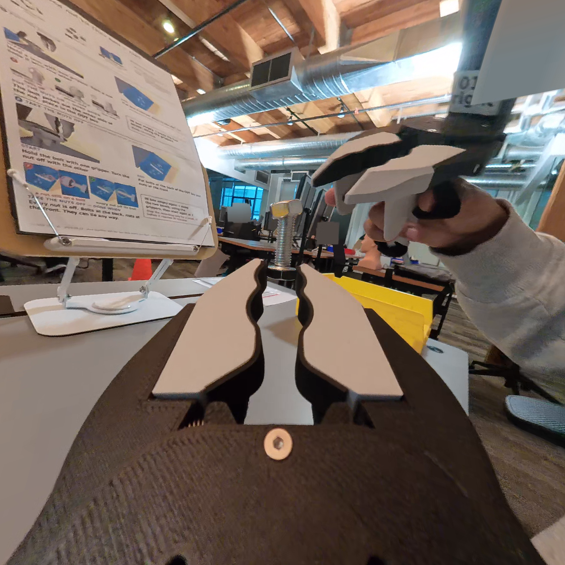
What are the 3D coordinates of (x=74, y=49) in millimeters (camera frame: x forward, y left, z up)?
(381, 333, 372)

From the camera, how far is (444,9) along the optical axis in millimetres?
2110

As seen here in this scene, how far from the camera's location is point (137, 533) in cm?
3.9

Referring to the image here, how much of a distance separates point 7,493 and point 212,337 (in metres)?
0.22

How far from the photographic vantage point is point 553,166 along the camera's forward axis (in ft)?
11.31

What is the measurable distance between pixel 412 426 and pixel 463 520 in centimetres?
1.7

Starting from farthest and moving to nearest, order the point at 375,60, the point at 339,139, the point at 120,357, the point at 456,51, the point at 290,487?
the point at 339,139
the point at 375,60
the point at 456,51
the point at 120,357
the point at 290,487

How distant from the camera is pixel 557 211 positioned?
1988 millimetres

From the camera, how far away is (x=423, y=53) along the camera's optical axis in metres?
2.03

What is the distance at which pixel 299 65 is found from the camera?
267.1 cm

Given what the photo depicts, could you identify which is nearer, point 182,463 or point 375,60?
point 182,463

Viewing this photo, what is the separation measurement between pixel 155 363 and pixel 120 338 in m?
0.37

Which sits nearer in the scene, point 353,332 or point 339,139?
point 353,332

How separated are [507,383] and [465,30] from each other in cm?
252.7

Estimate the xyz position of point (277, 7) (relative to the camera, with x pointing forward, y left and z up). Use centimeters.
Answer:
(276.9, 5.3, 320.1)

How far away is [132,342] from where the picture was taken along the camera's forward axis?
14.12 inches

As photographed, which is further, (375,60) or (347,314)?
(375,60)

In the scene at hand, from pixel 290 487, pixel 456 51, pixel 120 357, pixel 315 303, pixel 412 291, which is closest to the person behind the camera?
pixel 290 487

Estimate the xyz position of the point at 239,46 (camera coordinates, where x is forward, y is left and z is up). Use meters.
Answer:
(3.210, 0.578, 3.183)

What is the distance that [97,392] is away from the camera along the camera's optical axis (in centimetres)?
25.3

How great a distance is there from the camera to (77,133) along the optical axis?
13.57 inches

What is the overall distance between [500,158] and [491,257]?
18.120 ft

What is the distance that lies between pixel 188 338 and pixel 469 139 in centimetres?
22.4
